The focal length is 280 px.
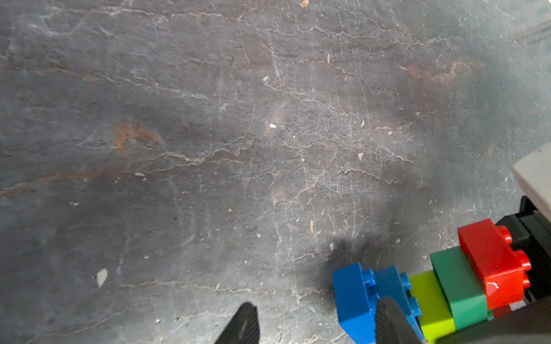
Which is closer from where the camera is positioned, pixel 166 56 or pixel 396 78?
pixel 166 56

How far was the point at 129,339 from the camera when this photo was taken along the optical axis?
0.138 metres

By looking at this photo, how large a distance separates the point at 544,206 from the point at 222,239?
0.156 m

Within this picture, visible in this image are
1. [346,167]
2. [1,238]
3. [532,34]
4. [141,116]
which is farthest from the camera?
[532,34]

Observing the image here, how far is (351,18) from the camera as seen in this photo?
0.717 ft

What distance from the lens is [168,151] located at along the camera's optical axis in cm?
15.0

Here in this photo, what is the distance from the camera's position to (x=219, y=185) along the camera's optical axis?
0.527ft

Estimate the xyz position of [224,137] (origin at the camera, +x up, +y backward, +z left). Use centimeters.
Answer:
(1.8, -16.3, 2.7)

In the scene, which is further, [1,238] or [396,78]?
[396,78]

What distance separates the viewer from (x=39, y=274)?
0.126 metres

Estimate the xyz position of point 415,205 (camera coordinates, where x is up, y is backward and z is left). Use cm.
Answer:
(-2.8, -24.1, -12.6)

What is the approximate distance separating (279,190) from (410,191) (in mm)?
132

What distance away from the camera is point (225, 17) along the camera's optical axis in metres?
0.168

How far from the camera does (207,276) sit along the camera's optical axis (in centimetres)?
15.5

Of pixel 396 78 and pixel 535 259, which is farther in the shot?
pixel 396 78

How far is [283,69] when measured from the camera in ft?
0.607

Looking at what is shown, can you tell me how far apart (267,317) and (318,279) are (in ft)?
0.131

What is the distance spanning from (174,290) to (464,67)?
35.9 cm

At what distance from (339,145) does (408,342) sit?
5.73 inches

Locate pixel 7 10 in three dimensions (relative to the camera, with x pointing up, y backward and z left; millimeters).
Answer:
(60, -125, 105)

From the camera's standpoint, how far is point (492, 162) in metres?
0.323

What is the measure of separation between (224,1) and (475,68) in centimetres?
31.7

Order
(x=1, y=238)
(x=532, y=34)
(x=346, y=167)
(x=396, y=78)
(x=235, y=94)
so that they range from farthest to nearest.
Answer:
(x=532, y=34)
(x=396, y=78)
(x=346, y=167)
(x=235, y=94)
(x=1, y=238)
